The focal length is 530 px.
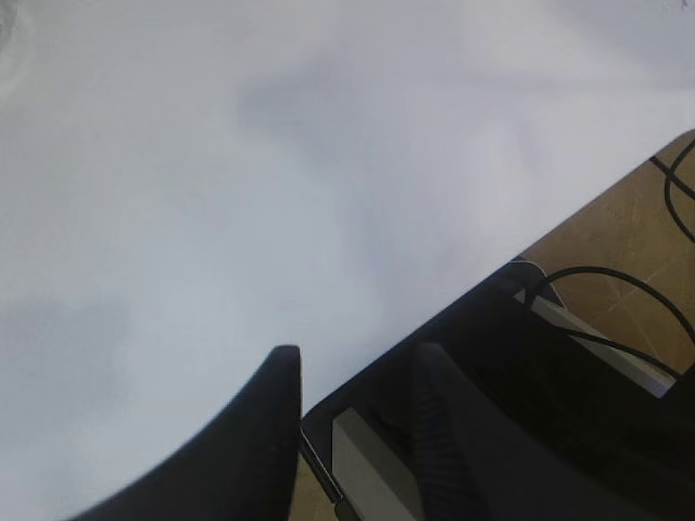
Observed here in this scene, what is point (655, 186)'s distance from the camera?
121.5cm

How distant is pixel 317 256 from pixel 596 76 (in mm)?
218

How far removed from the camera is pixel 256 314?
12.12 inches

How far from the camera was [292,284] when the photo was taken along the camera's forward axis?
1.024ft

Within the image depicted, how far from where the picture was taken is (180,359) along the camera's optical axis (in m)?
0.299

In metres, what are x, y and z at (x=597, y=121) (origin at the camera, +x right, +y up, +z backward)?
(0.162, 0.079, -0.350)

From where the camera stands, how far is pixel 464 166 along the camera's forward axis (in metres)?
0.334

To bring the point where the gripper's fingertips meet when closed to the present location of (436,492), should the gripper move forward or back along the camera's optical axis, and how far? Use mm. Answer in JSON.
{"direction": "back", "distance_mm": 23}

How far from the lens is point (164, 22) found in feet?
1.020

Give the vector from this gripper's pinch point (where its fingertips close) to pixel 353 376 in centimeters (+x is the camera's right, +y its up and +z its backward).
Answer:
(0.1, -4.7, -19.4)

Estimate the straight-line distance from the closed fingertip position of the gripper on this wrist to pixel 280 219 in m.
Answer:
0.203

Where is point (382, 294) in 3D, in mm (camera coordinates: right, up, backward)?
(21, -31, -320)

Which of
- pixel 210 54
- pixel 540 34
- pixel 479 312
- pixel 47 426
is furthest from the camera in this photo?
pixel 479 312

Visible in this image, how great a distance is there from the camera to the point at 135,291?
11.75 inches

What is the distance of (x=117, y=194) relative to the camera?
0.301m

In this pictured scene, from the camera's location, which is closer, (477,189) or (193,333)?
(193,333)

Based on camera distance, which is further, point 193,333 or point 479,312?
point 479,312

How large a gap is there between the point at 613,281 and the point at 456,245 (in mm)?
1004

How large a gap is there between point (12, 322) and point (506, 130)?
306 millimetres

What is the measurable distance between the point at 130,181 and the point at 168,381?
0.114 m

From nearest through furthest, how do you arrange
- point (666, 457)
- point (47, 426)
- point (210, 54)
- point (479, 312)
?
point (47, 426)
point (210, 54)
point (666, 457)
point (479, 312)

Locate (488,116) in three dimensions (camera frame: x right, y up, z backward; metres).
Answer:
(0.088, 0.079, -0.339)

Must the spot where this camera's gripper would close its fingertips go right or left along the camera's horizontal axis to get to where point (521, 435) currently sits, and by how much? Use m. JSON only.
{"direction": "right", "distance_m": 0.024}

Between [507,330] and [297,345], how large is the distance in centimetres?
49.5

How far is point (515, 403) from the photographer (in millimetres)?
600

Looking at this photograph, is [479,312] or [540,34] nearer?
[540,34]

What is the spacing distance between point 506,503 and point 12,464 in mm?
305
